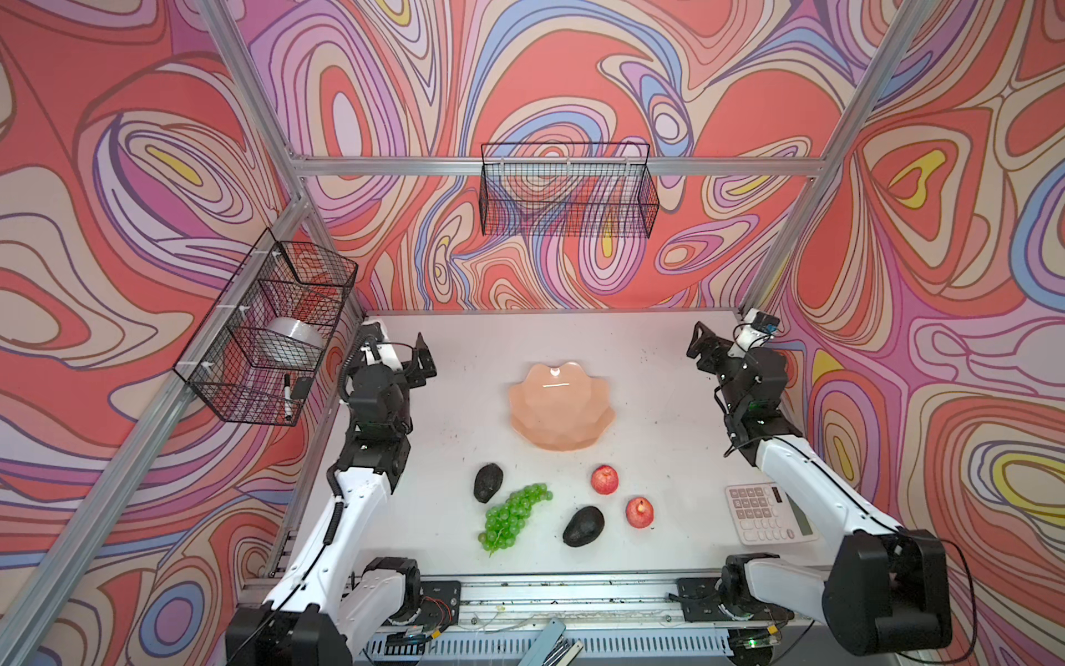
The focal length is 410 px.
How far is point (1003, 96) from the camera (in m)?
0.587
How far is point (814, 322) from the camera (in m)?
0.984
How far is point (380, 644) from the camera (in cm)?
70.9
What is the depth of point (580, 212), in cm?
104.5
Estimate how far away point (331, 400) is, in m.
1.087
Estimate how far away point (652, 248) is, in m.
1.134
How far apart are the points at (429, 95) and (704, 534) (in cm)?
106.1
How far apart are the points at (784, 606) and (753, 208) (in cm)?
88.0
